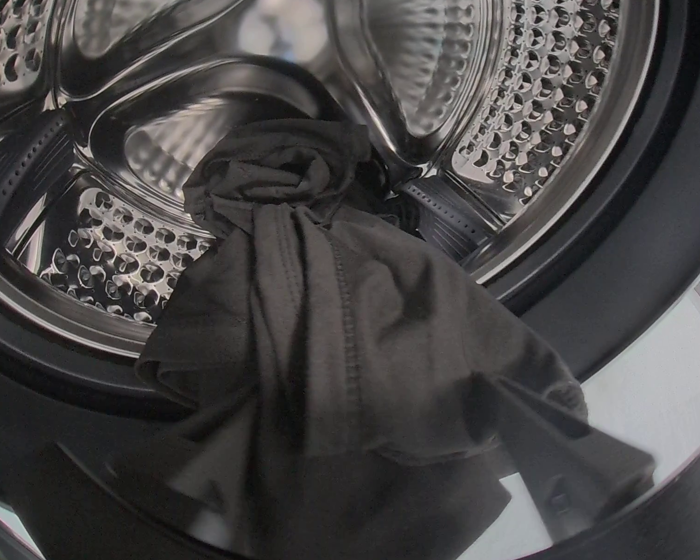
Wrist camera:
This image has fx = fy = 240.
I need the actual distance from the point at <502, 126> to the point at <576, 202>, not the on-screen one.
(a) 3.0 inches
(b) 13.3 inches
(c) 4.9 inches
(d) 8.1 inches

d

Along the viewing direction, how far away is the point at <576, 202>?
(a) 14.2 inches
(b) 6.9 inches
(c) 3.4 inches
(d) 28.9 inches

c

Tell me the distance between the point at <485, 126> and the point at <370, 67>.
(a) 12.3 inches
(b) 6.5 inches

b

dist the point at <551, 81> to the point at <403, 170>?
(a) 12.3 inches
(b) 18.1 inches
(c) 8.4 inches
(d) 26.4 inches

c

